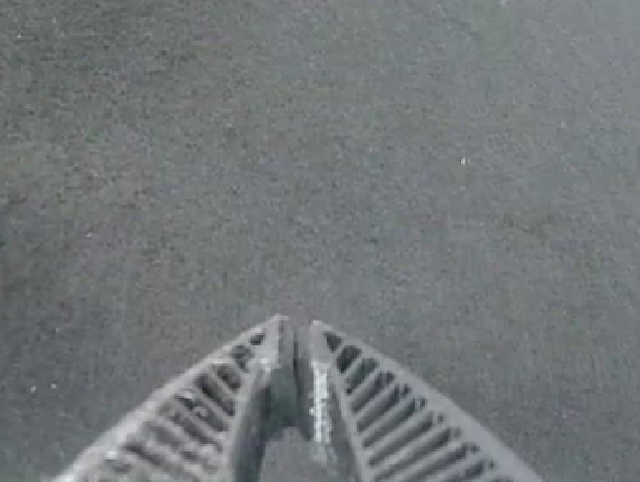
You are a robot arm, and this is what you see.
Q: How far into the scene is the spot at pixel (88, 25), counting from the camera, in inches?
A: about 8.8 inches
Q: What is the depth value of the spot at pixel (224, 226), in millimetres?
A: about 201 millimetres
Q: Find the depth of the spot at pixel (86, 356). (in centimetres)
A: about 17.9 centimetres
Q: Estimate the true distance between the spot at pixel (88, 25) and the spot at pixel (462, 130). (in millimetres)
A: about 115 millimetres
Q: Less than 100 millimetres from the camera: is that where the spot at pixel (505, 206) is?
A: no
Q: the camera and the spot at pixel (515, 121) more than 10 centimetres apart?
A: yes
